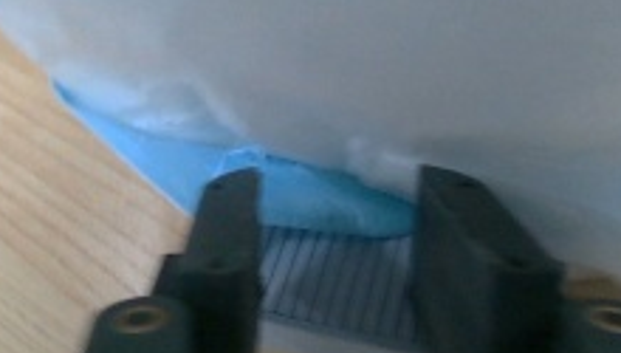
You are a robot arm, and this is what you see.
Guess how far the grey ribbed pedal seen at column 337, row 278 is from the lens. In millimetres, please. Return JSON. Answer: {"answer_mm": 115}
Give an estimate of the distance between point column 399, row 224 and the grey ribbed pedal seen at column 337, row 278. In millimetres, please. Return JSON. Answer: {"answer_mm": 16}
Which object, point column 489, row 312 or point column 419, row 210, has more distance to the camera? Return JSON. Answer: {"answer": "point column 419, row 210"}
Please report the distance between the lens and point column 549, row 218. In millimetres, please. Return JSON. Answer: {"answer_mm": 94}
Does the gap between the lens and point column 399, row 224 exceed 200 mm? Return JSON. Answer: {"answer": false}
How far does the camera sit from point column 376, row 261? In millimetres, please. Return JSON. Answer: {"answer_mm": 116}
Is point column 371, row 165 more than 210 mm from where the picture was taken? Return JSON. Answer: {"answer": false}
